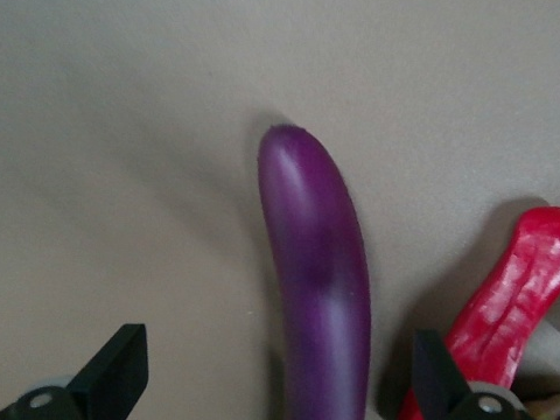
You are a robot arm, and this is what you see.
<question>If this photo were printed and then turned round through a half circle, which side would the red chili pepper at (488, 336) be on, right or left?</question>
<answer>Left</answer>
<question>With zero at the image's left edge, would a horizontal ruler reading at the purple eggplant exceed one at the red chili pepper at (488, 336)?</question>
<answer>No</answer>
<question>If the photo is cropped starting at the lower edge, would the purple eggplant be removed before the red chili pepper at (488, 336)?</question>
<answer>No</answer>
